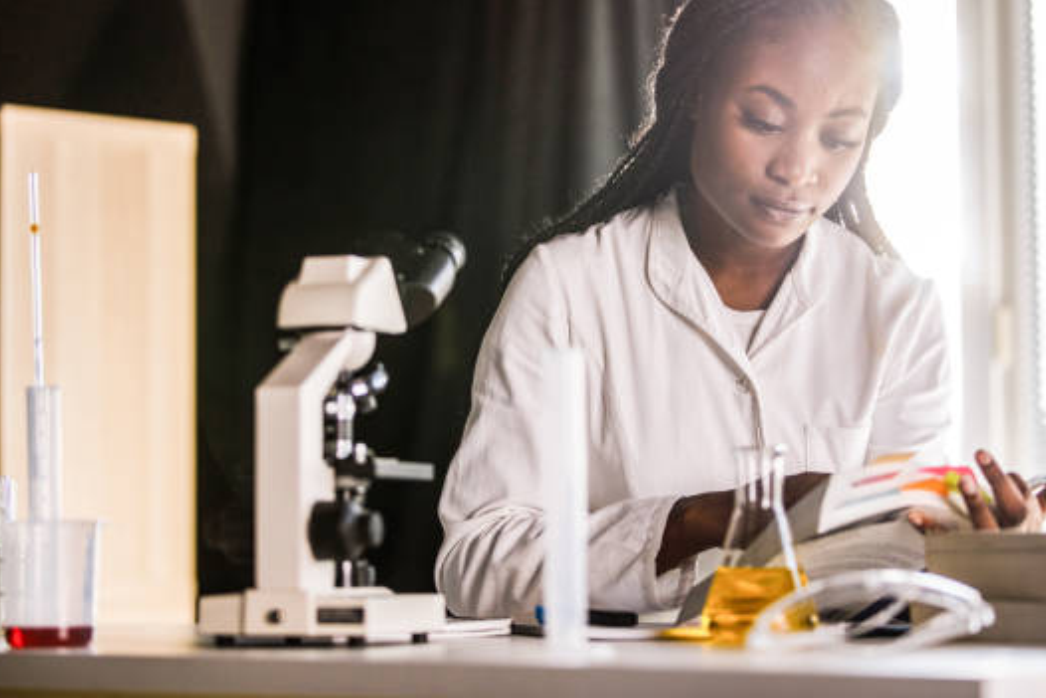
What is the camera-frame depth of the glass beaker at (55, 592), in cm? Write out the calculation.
Edge pixels: (50, 520), (50, 648)
Physical size across the view ≈ 12.9 cm
Size in pixels = 648 − 520 = 128 px
Focal length ≈ 1580 px
Depth = focal length × physical size ÷ size in pixels = 1580 × 12.9 ÷ 128 = 159.2 cm
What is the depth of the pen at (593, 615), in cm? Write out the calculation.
Edge pixels: (534, 615), (639, 617)
Physical size across the view ≈ 12.0 cm
Size in pixels = √((639 − 534)² + (617 − 615)²) = 105 px
Depth = focal length × physical size ÷ size in pixels = 1580 × 12.0 ÷ 105 = 180.6 cm
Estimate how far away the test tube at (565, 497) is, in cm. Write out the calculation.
Edge pixels: (569, 349), (563, 648)
Physical size across the view ≈ 24.4 cm
Size in pixels = √((569 − 563)² + (648 − 349)²) = 299 px
Depth = focal length × physical size ÷ size in pixels = 1580 × 24.4 ÷ 299 = 128.9 cm
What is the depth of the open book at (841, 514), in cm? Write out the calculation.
Edge pixels: (765, 527), (968, 519)
Physical size across the view ≈ 21.3 cm
Size in pixels = √((968 − 765)² + (527 − 519)²) = 203 px
Depth = focal length × physical size ÷ size in pixels = 1580 × 21.3 ÷ 203 = 165.8 cm
